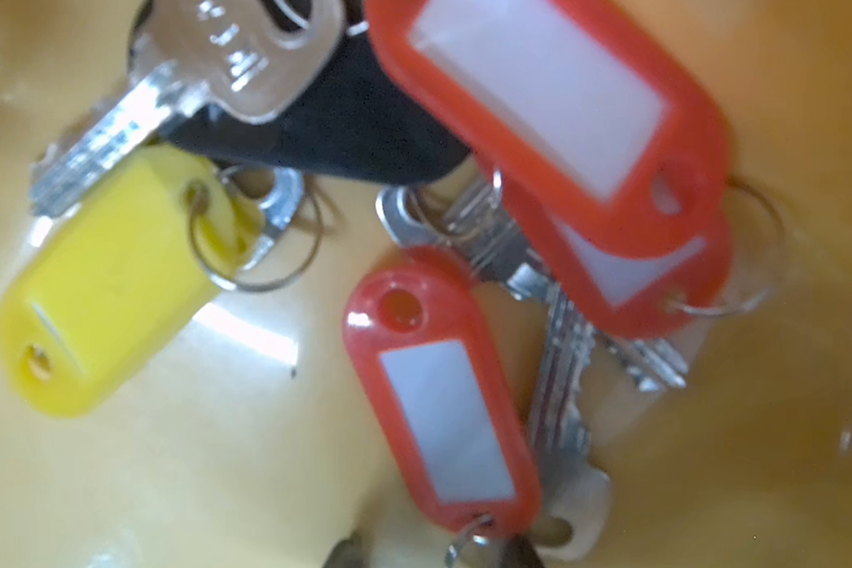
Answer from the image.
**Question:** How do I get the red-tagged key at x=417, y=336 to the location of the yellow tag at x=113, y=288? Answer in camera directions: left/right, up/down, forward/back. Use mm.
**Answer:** Left: 45 mm; up: 6 mm; forward: 3 mm.

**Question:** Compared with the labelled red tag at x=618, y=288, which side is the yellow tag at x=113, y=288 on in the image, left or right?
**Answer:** Left.

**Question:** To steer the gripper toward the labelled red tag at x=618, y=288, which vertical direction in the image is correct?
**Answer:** Up.

